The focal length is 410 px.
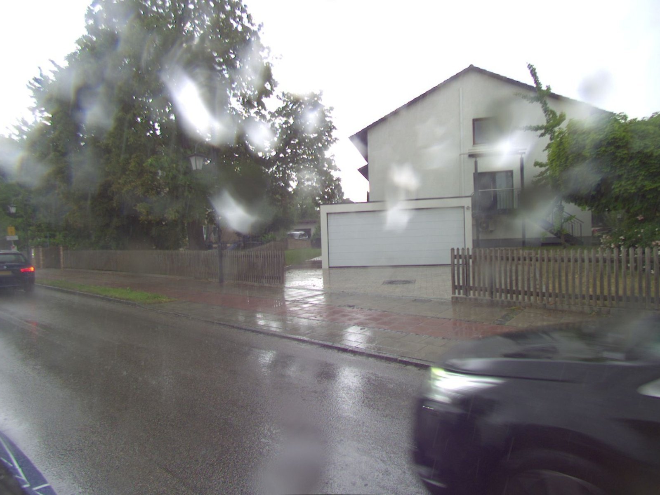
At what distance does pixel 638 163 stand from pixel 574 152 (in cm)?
151

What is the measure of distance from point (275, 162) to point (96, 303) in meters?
11.6

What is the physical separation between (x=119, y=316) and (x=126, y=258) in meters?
11.0

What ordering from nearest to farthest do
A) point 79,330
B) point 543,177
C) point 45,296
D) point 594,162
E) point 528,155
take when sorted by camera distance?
point 79,330 < point 594,162 < point 45,296 < point 543,177 < point 528,155

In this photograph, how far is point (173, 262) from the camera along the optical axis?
16.2 m

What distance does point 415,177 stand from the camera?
22099 millimetres

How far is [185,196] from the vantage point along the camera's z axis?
1763 cm

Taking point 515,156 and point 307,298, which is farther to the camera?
point 515,156

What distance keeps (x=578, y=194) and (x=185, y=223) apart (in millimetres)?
14596

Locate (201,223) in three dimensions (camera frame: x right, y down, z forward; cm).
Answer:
(-537, -98, 1727)

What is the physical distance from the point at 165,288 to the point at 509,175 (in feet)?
56.3

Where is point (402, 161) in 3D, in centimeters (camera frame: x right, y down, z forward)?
(393, -453, 2225)

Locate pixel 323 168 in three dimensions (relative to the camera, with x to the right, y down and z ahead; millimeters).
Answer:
(-320, -3826, 20647)

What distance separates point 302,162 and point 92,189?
32.7ft

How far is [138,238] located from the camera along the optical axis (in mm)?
21285

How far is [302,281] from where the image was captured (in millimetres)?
13741

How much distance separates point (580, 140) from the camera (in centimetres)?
1024

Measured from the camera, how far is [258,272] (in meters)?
12.9

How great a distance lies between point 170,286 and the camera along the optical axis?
54.0 ft

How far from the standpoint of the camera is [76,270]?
76.0ft

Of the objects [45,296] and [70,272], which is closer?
[45,296]

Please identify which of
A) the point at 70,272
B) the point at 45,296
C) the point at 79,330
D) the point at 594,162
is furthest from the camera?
the point at 70,272

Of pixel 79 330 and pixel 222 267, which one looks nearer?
pixel 79 330
